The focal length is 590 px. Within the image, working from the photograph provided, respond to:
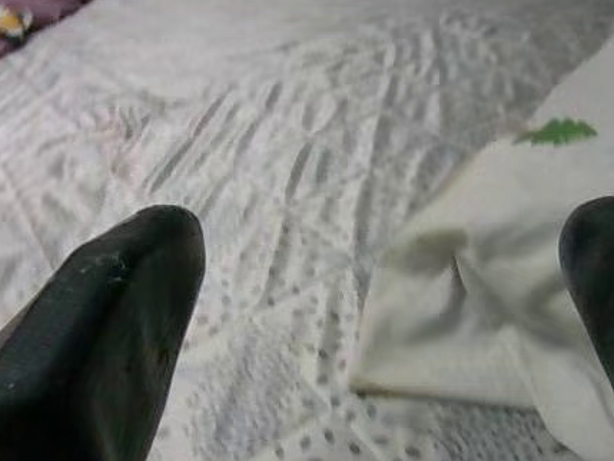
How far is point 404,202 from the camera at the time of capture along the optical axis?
1.686 feet

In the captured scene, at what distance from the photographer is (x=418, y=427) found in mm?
336

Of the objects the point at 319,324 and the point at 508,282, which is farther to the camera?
the point at 319,324

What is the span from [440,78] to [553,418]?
0.503 meters

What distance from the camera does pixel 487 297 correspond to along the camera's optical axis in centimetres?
34.8

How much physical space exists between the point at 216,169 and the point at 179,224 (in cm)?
51.2

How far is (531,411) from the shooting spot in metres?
0.334

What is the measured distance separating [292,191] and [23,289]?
23.7cm

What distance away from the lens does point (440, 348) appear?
37.3 cm

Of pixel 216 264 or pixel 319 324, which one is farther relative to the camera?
pixel 216 264

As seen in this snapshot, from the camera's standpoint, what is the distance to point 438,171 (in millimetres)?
549

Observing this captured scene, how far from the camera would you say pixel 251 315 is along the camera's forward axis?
1.394ft

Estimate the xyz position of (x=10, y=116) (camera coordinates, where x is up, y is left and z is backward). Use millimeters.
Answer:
(148, 383, -775)

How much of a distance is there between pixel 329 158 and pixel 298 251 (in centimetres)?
14.9

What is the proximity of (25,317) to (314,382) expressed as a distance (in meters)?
0.317

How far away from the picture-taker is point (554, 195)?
309 mm

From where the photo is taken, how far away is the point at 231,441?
346 millimetres

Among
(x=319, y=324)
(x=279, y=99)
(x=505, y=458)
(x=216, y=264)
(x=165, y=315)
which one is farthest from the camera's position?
(x=279, y=99)

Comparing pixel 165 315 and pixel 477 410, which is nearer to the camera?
pixel 165 315

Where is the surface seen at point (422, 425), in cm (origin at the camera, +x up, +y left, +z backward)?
(-11.2, -6.7, -33.6)

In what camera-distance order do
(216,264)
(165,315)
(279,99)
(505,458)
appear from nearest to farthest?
(165,315), (505,458), (216,264), (279,99)

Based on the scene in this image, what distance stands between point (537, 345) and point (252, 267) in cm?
22.6

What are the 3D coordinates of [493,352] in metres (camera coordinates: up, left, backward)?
(-0.076, -0.115, -0.357)
